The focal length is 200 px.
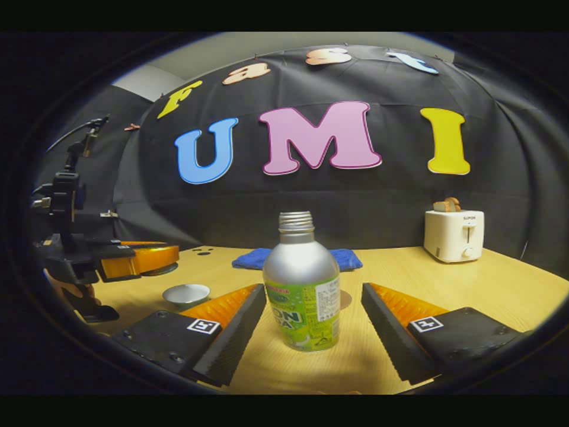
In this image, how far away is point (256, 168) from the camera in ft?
2.106

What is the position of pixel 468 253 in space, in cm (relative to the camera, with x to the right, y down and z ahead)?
(44.0, 10.9, 27.7)

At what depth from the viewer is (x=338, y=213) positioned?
1.953ft

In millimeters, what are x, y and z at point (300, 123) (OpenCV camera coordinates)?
(44, -344, 564)

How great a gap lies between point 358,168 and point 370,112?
0.230m

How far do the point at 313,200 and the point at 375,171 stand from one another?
22.9 centimetres

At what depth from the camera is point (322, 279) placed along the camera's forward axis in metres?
0.142

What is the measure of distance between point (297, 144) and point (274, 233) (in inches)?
14.43

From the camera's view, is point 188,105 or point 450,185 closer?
point 450,185

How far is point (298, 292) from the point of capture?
14.1cm

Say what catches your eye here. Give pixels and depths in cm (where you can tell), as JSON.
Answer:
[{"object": "wooden table", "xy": [465, 284], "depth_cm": 20.7}, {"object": "small white dish", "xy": [186, 294]}, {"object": "water bottle", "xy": [302, 284]}]

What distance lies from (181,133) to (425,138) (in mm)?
971

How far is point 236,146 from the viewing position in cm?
64.1

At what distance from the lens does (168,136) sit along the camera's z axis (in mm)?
705

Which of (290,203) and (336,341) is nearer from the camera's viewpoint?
(336,341)

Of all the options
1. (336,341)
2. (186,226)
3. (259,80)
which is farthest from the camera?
(186,226)

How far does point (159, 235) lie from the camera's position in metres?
0.720

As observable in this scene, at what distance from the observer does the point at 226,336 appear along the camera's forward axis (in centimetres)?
7.8
